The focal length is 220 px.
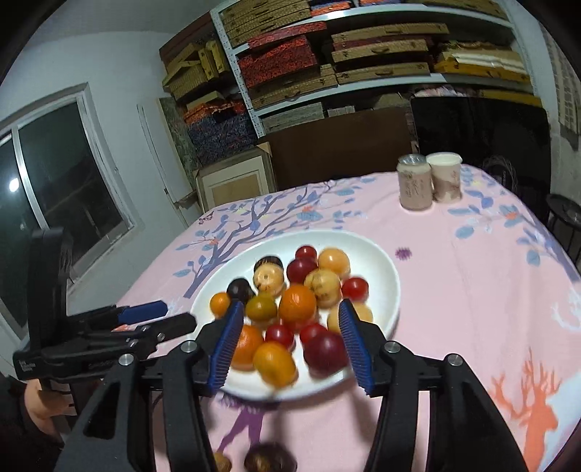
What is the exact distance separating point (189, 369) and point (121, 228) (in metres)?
1.536

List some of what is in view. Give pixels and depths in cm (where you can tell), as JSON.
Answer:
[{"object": "paper cup", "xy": [445, 178], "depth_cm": 31.5}, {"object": "can", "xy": [414, 185], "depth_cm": 33.4}, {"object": "dark fruit", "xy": [268, 461]}, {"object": "blurred orange", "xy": [274, 363], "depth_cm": 16.8}, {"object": "white plate", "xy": [381, 275], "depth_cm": 23.7}]

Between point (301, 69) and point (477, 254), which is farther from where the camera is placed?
point (301, 69)

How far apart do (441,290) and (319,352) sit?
163 mm

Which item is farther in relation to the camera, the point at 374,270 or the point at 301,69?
the point at 301,69

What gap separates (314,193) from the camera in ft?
1.784

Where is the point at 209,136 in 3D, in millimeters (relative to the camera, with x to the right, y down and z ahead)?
(-615, -827, 1443)

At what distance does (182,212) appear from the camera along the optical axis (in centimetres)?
150.9

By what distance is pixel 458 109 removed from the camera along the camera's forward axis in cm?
72.3

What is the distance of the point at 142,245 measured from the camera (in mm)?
1212

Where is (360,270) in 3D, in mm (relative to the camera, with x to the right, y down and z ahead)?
(86, 29, 272)

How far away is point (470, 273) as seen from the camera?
20.9 cm

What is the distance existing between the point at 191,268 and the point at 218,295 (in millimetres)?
206

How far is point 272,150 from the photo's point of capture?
1.278 metres

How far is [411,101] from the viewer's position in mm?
814

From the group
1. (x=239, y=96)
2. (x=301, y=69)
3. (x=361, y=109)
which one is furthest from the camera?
(x=239, y=96)

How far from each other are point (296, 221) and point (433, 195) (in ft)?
0.951

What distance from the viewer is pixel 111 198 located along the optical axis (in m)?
1.070
